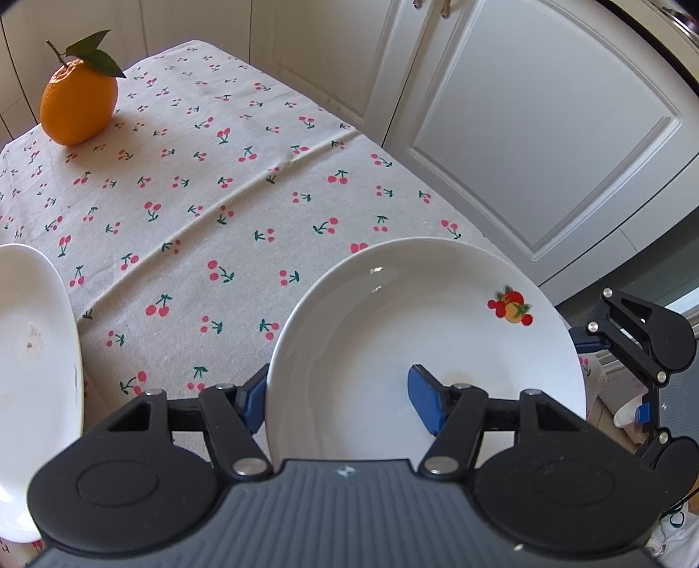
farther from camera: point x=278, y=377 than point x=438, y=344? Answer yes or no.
No
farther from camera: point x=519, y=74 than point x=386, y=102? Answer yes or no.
No
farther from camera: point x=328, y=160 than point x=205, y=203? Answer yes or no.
Yes
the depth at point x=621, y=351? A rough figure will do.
15 cm
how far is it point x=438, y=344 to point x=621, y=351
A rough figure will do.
13 cm
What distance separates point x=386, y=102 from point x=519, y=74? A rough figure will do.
36 cm
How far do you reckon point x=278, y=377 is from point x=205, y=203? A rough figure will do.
14 cm
